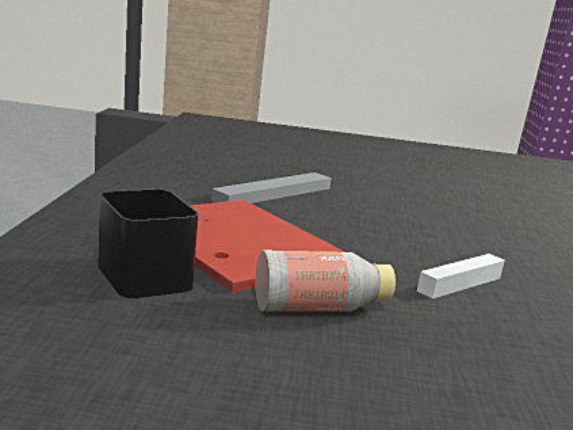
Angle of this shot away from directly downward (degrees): 72
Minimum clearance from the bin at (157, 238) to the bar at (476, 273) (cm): 20.6
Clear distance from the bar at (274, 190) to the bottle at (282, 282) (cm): 23.8
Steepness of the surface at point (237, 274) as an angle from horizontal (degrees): 2
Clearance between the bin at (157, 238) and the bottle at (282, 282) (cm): 5.1
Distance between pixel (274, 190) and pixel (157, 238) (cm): 33.0
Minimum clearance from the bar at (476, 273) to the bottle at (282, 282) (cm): 5.2
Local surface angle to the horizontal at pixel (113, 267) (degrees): 90
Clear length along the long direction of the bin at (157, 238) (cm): 7.5
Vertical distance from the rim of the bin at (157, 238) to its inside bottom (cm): 6.5
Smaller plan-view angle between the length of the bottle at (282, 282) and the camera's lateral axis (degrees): 14
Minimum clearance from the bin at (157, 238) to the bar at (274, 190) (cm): 18.4
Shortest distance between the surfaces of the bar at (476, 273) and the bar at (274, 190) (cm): 26.5
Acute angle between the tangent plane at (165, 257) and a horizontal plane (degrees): 90
